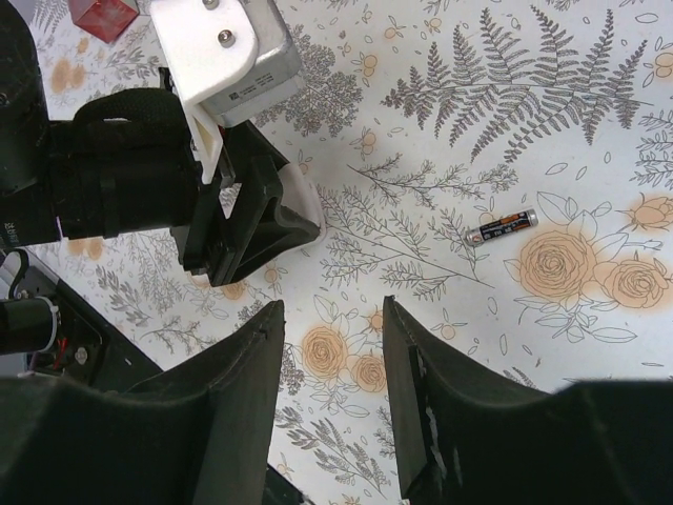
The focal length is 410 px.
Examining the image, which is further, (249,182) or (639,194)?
(639,194)

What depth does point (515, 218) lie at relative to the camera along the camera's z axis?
0.25 m

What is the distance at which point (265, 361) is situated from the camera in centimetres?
10.8

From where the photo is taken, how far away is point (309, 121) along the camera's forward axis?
333mm

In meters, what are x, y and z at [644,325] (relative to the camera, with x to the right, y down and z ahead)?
(0.166, 0.037, 0.221)

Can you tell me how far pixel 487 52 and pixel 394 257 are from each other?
148 mm

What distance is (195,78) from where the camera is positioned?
0.475ft

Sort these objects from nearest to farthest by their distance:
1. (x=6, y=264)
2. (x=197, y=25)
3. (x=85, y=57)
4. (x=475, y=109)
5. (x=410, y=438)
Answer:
1. (x=410, y=438)
2. (x=197, y=25)
3. (x=475, y=109)
4. (x=85, y=57)
5. (x=6, y=264)

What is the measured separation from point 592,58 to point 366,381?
9.82 inches

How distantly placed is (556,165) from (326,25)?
21.0 centimetres

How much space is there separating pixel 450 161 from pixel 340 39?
0.454 feet

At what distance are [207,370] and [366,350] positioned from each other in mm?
224

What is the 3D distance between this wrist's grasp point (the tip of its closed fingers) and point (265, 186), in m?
0.07

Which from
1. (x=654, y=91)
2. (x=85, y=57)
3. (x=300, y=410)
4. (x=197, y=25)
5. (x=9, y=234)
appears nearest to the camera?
(x=197, y=25)

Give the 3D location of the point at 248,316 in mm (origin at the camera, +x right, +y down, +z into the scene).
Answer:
(-75, 50, 354)

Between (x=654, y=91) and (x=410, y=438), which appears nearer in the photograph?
(x=410, y=438)

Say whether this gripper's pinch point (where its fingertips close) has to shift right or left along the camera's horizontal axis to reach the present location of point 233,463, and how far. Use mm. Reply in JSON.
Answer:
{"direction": "left", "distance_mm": 18}

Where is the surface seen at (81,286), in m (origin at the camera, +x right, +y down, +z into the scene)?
(-0.297, 0.034, 0.476)

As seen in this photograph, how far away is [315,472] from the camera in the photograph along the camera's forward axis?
1.030 feet

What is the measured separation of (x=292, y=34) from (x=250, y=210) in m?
0.22

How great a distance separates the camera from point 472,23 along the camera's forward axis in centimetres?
27.4

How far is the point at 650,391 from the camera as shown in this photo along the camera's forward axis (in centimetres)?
3.3

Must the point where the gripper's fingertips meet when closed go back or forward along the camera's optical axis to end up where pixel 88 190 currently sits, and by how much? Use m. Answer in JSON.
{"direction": "forward", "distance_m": 0.034}

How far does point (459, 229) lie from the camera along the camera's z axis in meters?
0.27

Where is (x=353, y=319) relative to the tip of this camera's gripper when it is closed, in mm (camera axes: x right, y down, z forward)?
(14, 27, 156)

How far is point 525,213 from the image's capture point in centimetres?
24.5

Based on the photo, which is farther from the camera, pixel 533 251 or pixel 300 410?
pixel 300 410
